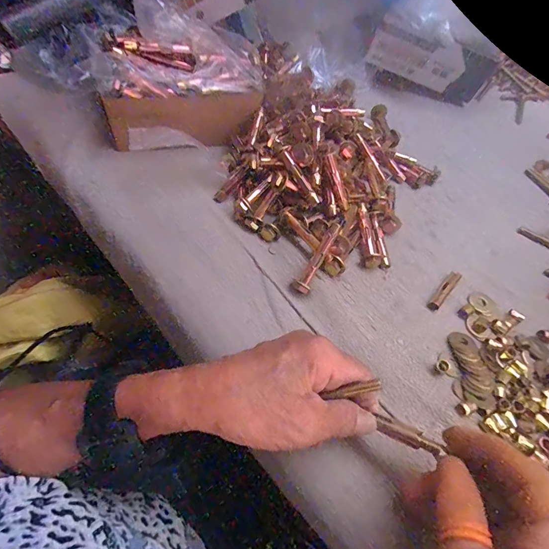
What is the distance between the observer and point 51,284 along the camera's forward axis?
17.11 inches

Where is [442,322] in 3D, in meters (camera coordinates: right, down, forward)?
(0.145, 0.041, 0.300)

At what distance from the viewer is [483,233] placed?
0.36 metres

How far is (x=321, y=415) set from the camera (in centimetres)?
19.4

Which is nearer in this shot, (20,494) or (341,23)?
(20,494)

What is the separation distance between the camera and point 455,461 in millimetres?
190

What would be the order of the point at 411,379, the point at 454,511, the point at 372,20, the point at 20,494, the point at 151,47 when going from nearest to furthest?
1. the point at 454,511
2. the point at 20,494
3. the point at 411,379
4. the point at 151,47
5. the point at 372,20

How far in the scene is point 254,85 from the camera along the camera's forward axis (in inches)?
13.47

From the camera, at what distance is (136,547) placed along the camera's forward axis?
0.802 feet

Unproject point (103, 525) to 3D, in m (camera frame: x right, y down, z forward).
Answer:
(-0.103, 0.152, 0.222)

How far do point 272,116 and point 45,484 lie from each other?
35.0 centimetres

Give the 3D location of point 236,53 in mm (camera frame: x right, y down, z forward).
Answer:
(-38, -228, 349)

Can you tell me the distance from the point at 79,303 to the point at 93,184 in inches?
7.45

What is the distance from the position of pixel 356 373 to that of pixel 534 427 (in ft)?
0.49

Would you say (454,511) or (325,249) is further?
(325,249)

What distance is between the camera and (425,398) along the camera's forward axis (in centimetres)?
26.0

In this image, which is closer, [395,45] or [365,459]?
[365,459]

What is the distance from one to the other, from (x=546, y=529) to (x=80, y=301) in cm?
47.8

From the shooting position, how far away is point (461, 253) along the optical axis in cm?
34.6

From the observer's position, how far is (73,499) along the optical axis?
9.04 inches

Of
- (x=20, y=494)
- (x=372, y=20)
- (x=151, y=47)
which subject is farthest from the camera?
(x=372, y=20)

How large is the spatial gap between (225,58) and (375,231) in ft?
0.73

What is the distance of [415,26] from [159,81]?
1.030ft
